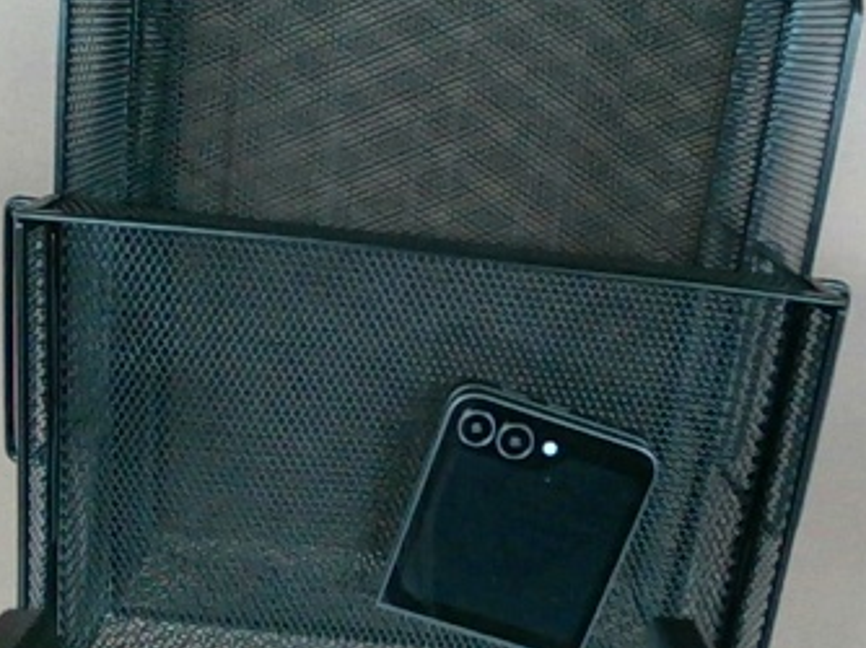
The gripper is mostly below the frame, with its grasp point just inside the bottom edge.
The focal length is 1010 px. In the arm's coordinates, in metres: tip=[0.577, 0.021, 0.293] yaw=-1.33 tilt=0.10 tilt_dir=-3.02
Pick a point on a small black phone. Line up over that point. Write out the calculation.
Small black phone: pixel (527, 506)
Where the gripper would land: (403, 267)
Gap right in the image ≈ 0.042 m
Gap up in the image ≈ -0.051 m
Image right, in the arm's axes = (cos(yaw), sin(yaw)) = (cos(-1.33), sin(-1.33)) = (0.238, -0.971)
Image up, in the arm's axes = (-sin(yaw), cos(yaw)) = (0.971, 0.238)
Move = gap right * image right + gap up * image up = 0.042 * (0.238, -0.971) + (-0.051) * (0.971, 0.238) = (-0.040, -0.053) m
New position = tip + move = (0.577, 0.021) + (-0.040, -0.053) = (0.537, -0.032) m
Distance to move = sqrt((-0.040)^2 + (-0.053)^2) = 0.066 m
Lined up before moving (within 0.02 m)? 0.066 >= 0.02, so no
